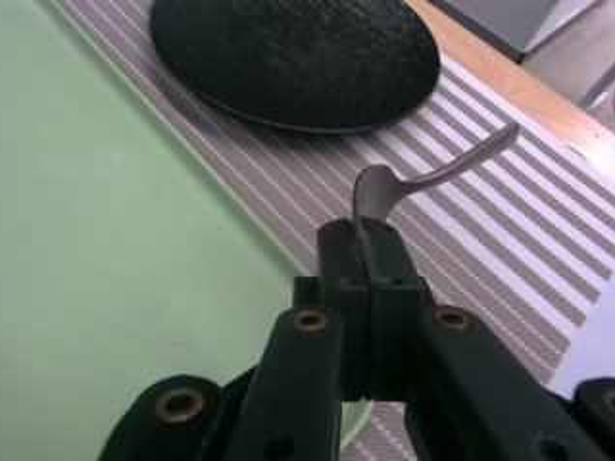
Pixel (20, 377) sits 170 mm from the camera.
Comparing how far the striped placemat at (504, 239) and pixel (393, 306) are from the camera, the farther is the striped placemat at (504, 239).
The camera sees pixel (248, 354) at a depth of 190 mm.
